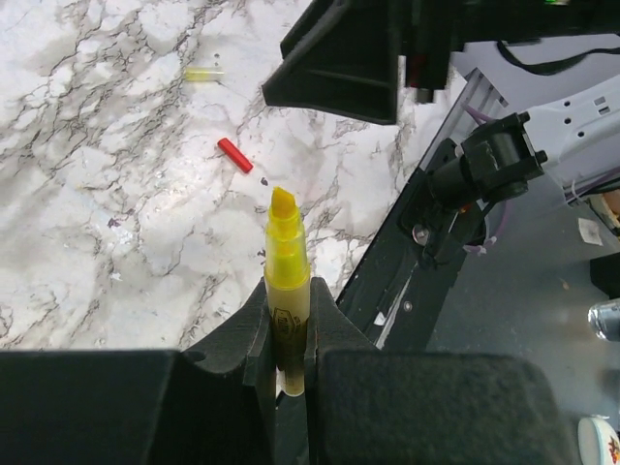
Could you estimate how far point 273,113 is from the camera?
437mm

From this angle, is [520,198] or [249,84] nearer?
[249,84]

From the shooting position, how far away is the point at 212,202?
36.9cm

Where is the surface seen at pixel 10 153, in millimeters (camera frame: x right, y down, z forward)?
(-240, -66, 297)

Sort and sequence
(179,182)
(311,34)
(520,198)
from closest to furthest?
(311,34) → (179,182) → (520,198)

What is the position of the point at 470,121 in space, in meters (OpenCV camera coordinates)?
(0.265, -0.195, 0.636)

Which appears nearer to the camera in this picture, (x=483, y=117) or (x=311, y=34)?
(x=311, y=34)

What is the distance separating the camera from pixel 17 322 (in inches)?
10.60

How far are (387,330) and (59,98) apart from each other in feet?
1.287

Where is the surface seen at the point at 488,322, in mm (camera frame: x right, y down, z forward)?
(238, 115, 512)

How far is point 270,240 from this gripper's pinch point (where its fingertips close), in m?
0.074

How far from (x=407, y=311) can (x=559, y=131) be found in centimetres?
25.0

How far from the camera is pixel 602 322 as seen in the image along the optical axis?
2.049ft

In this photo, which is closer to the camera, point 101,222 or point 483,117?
point 101,222

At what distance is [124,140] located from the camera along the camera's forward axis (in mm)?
344

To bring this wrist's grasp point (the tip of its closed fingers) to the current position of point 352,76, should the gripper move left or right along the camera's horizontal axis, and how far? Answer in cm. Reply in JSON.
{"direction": "right", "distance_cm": 2.7}

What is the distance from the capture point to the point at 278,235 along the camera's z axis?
0.246 ft

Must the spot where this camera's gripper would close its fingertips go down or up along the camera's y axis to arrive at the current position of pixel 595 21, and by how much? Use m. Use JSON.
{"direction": "up", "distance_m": 0.111}

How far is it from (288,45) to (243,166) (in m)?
0.169

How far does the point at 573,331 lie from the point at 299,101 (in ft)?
2.038

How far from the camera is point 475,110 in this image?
2.127ft

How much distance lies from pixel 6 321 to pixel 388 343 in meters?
0.344

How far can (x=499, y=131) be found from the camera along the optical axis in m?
0.416

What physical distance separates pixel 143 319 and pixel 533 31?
12.57 inches

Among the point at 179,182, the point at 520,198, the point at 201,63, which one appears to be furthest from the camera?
the point at 520,198

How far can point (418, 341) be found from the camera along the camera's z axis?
1.450ft

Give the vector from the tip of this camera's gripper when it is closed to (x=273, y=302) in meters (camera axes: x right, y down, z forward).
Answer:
(-0.003, -0.002, -0.053)
